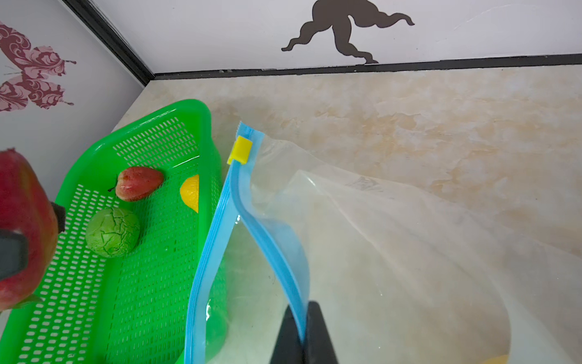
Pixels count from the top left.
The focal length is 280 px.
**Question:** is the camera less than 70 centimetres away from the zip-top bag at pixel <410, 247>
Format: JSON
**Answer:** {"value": true}

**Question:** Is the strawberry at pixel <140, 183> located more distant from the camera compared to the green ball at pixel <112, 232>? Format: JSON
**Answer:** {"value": true}

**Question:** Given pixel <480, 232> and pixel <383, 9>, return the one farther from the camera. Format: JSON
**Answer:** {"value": "pixel <383, 9>"}

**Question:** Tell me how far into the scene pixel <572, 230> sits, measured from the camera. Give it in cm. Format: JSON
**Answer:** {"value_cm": 26.4}

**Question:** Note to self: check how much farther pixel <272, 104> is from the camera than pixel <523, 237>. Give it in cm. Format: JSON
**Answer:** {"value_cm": 24.2}

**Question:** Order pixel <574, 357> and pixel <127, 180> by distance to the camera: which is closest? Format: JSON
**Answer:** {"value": "pixel <574, 357>"}

